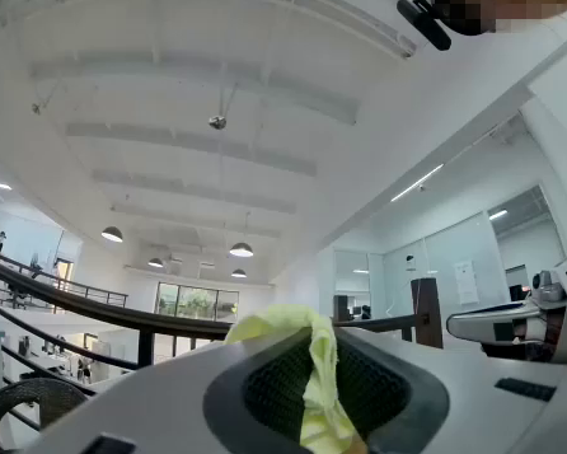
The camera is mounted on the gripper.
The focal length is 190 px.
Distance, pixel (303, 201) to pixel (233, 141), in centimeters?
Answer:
It comes to 196.7cm.
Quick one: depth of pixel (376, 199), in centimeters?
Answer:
187.7cm from the camera.
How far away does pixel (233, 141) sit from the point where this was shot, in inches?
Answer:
Maybe 133.3in.
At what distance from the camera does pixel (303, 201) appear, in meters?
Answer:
4.418m from the camera.
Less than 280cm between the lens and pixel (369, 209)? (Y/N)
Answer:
Y
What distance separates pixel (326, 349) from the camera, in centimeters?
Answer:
About 8.7cm from the camera.
